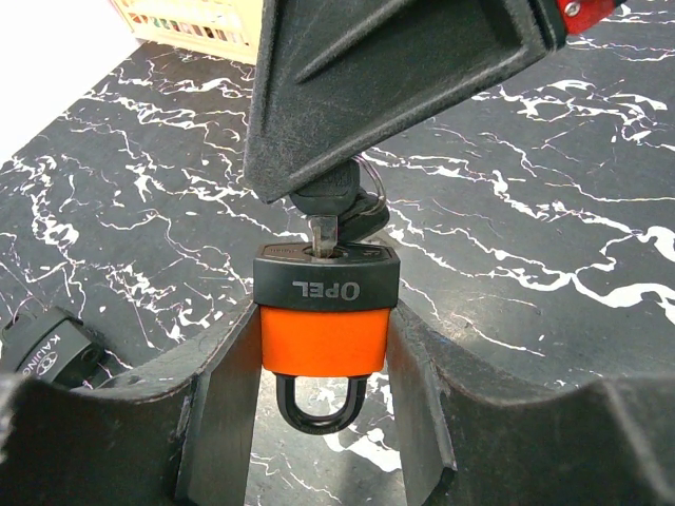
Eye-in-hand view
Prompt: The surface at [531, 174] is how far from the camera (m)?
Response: 0.29 m.

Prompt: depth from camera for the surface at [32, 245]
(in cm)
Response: 38 cm.

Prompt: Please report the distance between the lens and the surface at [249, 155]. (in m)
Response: 0.12 m.

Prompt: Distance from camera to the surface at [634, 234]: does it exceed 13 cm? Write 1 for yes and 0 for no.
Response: 1

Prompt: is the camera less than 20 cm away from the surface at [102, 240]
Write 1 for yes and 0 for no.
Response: 0

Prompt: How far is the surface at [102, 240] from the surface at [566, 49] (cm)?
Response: 43 cm.

